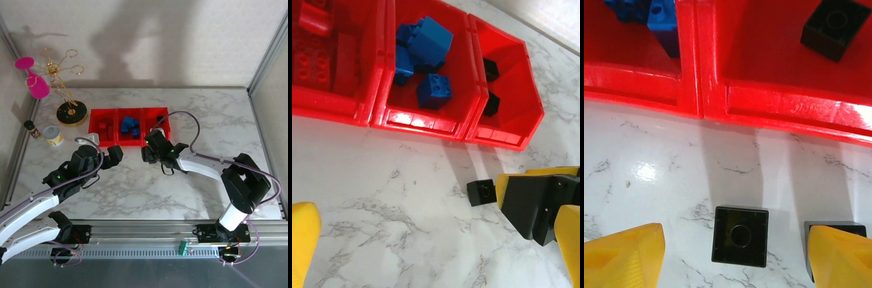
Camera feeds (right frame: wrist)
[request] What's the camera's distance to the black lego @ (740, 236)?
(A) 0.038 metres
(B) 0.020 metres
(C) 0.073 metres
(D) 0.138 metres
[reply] D
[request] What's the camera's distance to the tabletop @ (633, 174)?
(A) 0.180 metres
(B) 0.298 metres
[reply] A
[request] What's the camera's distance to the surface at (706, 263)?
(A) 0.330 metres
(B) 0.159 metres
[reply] B
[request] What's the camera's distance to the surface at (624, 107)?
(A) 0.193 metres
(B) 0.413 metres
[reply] A
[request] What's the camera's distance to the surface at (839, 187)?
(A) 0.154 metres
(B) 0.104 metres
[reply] A
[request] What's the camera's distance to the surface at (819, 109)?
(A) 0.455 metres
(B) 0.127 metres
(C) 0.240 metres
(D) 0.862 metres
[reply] B
